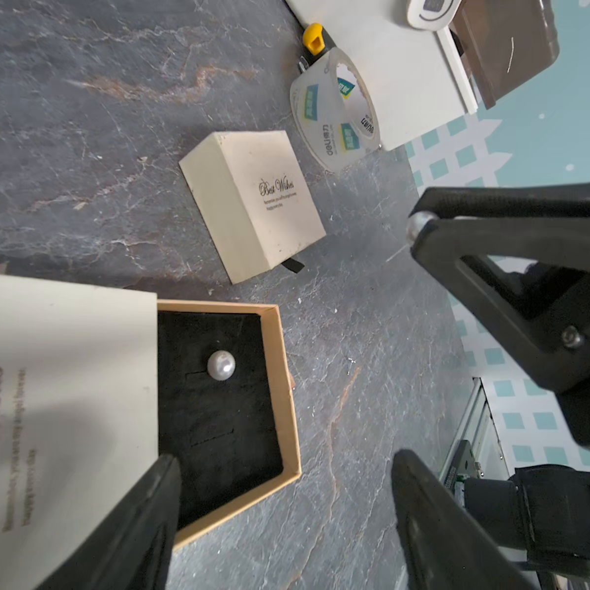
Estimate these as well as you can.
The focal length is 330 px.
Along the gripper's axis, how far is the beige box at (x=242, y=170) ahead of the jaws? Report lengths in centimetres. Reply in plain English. About 13.9 cm, forward only.
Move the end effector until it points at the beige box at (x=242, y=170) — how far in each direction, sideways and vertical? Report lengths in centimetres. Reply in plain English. Move 2.4 cm left and 5.7 cm up.
